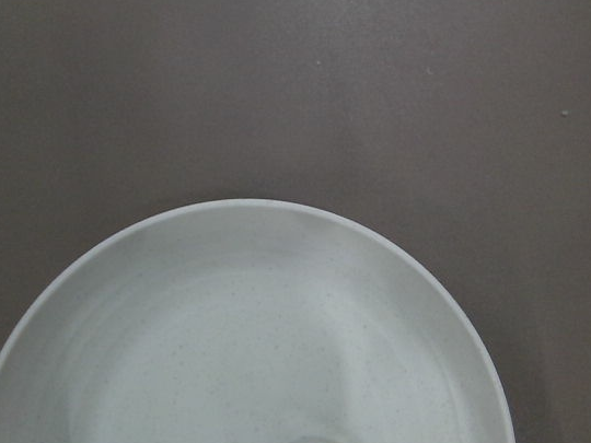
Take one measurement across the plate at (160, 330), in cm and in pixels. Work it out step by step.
Real span ≈ 17.6 cm
Edges: (3, 346), (484, 346)
Span in the image = 484 − 3 = 481 px
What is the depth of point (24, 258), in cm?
21.7
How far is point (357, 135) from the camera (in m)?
0.232
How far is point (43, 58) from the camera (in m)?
0.230
